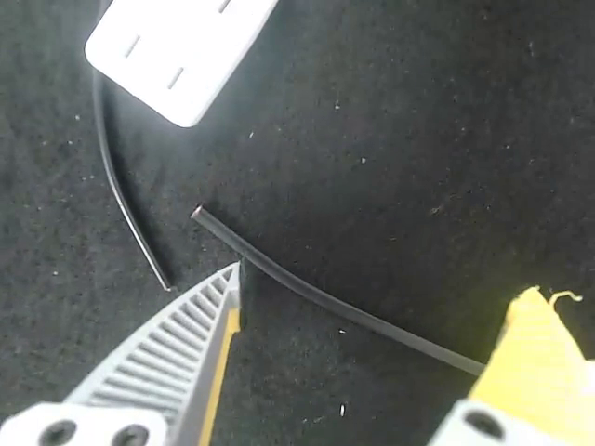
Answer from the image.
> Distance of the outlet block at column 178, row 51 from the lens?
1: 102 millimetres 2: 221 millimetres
1
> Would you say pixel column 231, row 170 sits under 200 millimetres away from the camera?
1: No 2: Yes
2
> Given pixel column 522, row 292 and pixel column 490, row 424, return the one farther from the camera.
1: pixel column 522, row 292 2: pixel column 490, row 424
1
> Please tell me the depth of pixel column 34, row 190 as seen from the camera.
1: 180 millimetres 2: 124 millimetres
2
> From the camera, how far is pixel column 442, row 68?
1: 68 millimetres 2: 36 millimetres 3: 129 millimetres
3
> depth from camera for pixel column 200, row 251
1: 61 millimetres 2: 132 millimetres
2
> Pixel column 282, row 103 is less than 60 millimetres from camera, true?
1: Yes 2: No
2
